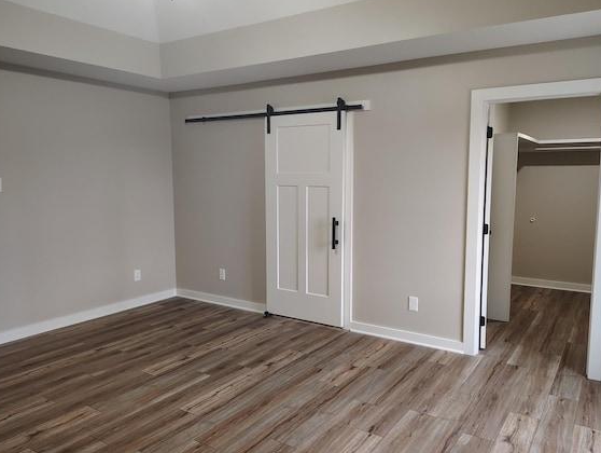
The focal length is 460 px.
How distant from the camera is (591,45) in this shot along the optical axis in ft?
10.2

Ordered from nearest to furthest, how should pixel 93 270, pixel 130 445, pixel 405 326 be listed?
pixel 130 445 → pixel 405 326 → pixel 93 270

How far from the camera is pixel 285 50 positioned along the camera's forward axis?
3795 mm

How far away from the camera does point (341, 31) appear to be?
11.5ft

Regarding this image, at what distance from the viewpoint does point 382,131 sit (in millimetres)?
4046

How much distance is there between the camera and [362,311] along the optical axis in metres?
4.31

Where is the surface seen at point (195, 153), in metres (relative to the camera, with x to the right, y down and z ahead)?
(-1.22, -0.84, 5.37)

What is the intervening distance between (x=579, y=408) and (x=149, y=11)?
15.3 feet

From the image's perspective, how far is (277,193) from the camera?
470 cm

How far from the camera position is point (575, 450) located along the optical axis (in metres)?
2.43

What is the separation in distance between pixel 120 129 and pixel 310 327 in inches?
115

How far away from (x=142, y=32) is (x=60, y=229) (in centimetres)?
204

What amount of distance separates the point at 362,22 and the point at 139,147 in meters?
2.97

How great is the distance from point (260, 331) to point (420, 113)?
8.10 ft

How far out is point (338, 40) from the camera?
139 inches

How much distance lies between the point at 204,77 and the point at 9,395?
3136 mm

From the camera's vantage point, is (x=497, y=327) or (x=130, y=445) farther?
(x=497, y=327)

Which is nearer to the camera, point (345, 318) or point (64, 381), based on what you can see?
point (64, 381)

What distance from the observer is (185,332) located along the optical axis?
4386mm

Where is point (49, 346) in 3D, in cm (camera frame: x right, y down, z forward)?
(-219, 105, 405)

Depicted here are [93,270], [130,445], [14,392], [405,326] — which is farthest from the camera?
[93,270]

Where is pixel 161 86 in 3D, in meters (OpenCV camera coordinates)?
(-1.52, -1.53, 5.09)

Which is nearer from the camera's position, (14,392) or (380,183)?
(14,392)
